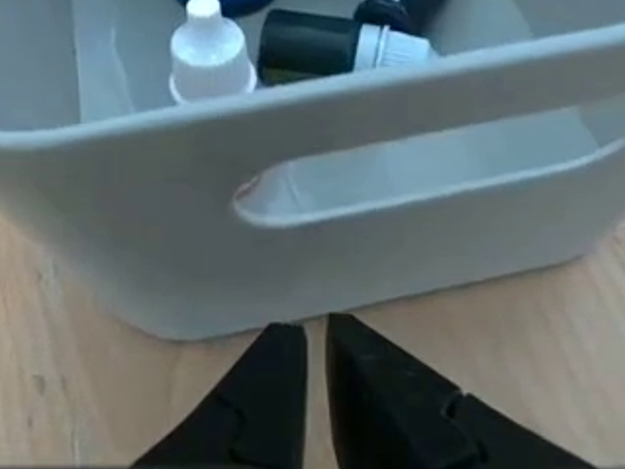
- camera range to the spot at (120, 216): 81 millimetres.
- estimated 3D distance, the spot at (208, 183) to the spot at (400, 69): 27 millimetres.
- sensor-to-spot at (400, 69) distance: 70 millimetres.
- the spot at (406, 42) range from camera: 157 millimetres.
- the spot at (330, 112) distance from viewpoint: 72 millimetres.
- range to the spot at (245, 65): 124 millimetres.
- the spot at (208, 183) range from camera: 79 millimetres.
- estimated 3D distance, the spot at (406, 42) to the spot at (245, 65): 50 millimetres.
